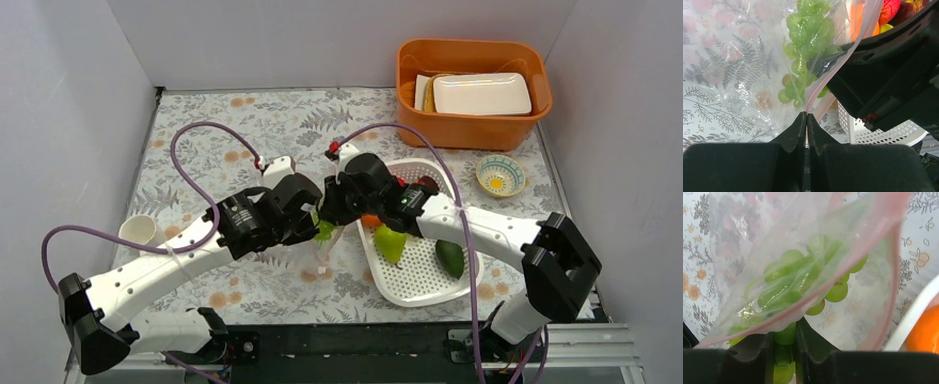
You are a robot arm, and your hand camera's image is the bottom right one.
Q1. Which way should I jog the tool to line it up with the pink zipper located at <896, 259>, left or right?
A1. The pink zipper located at <896, 259>? right.

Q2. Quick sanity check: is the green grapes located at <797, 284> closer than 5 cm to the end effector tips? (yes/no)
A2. yes

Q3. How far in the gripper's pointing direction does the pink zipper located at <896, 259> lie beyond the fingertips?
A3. 0.103 m ahead.

